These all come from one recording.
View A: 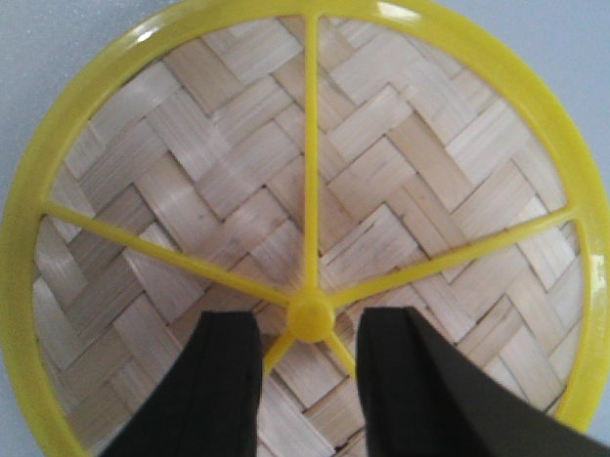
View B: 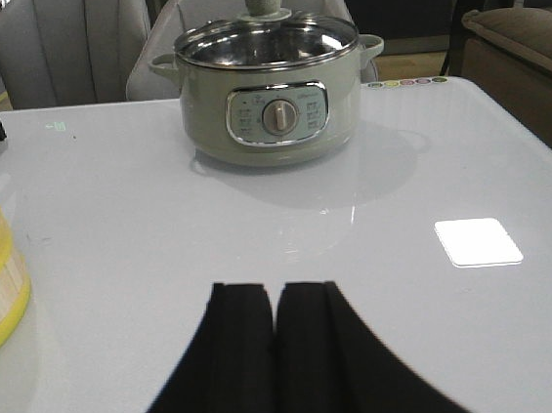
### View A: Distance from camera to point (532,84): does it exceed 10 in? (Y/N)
N.

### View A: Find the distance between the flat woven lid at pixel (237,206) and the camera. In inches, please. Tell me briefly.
Close to 6.0 in.

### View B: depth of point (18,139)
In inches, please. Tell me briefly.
Close to 29.3 in.

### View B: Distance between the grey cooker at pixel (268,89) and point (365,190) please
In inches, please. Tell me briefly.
About 6.4 in, straight-line.

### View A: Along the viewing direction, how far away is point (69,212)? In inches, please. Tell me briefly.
About 6.3 in.

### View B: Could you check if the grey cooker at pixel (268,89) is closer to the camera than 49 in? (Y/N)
Y.

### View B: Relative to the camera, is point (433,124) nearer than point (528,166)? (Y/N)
N.

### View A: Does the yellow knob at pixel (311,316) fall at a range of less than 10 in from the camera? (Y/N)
Y.

